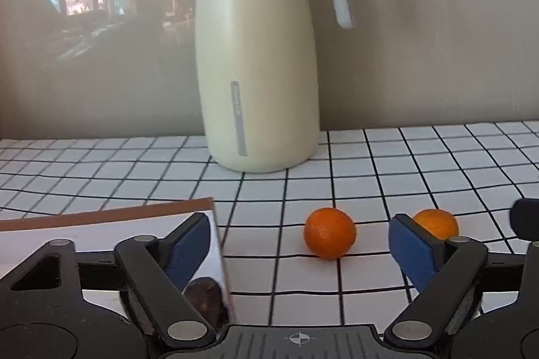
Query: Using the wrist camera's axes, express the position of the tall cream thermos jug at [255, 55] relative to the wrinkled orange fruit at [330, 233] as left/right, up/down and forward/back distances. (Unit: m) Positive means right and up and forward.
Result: -0.065, 0.148, 0.095
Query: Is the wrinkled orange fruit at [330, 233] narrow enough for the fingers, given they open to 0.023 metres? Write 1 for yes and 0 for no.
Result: 0
